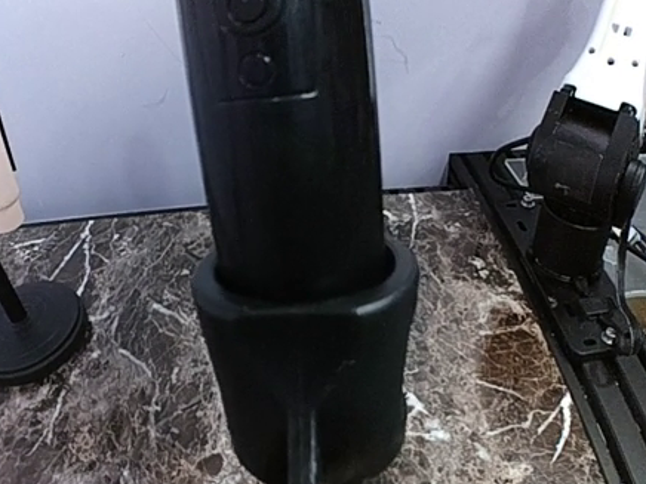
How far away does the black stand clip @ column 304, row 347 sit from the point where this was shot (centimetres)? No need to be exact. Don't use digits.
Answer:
Eight centimetres
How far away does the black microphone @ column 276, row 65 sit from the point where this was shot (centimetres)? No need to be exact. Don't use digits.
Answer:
Seven centimetres
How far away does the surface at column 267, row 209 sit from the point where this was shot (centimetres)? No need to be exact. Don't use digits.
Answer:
Eight centimetres
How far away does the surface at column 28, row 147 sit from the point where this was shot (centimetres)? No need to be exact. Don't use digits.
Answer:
Fifty-four centimetres
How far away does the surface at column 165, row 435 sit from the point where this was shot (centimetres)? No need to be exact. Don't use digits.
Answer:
Thirty centimetres
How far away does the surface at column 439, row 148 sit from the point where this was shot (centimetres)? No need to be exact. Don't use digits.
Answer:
Fifty-eight centimetres
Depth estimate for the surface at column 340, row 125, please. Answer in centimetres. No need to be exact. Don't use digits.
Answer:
Eight centimetres
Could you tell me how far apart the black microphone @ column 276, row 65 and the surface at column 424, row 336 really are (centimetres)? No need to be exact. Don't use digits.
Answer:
Thirty-two centimetres
